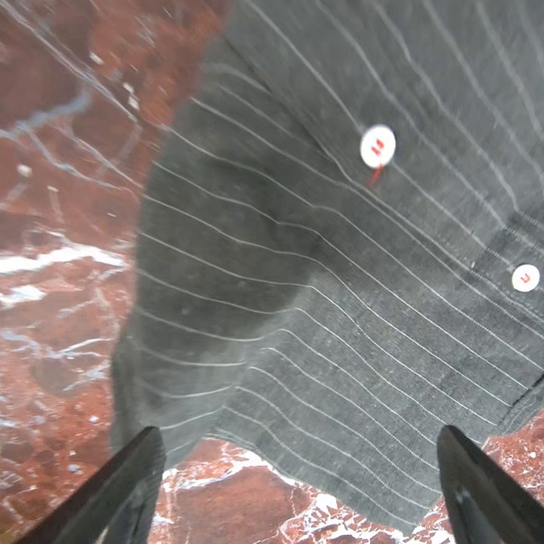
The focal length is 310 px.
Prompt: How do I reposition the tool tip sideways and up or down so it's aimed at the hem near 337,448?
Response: Right 0.023 m and down 0.076 m.

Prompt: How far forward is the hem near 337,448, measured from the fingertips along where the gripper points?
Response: 0.053 m.

